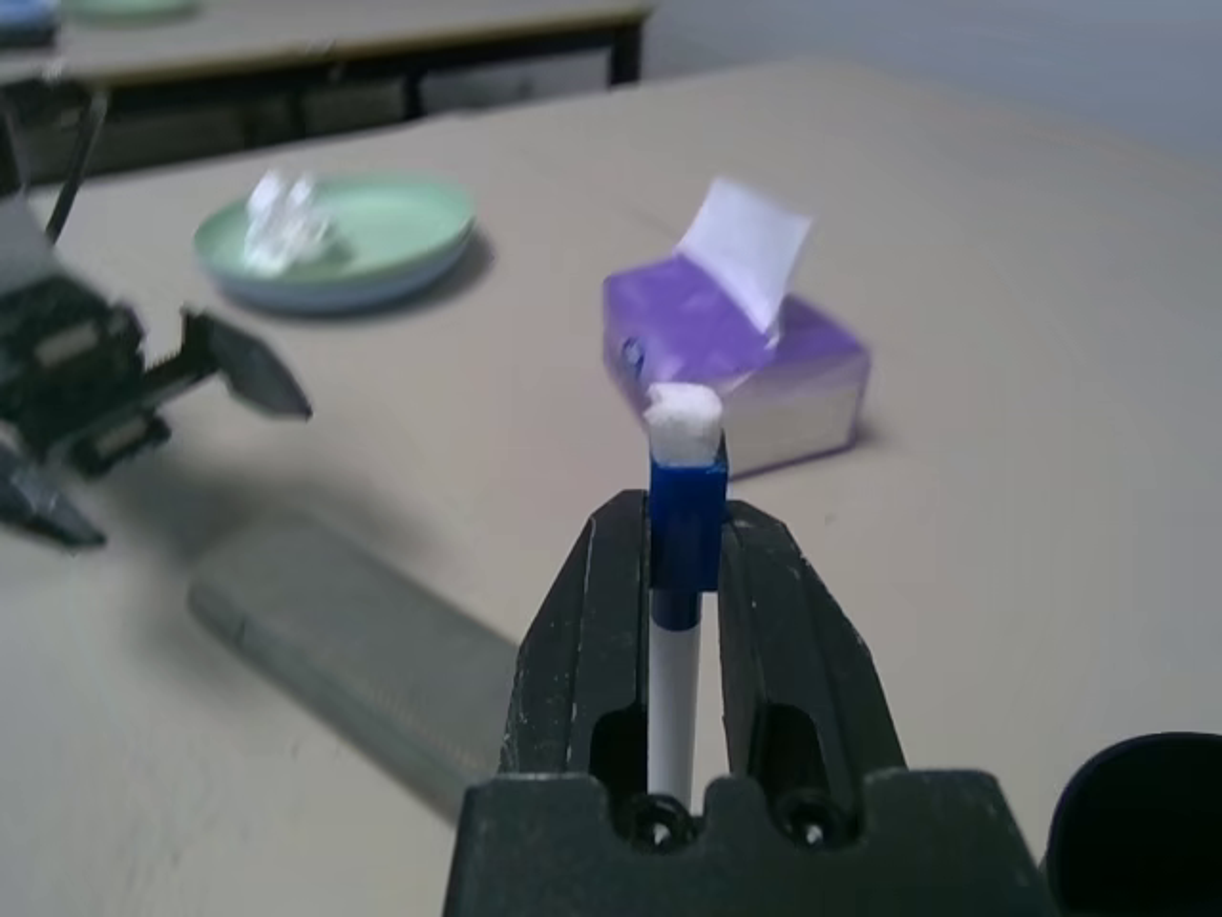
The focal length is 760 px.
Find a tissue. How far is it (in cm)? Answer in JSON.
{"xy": [287, 224], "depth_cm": 49.3}
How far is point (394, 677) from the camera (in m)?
0.250
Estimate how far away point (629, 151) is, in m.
0.759
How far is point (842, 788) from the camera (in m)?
0.071
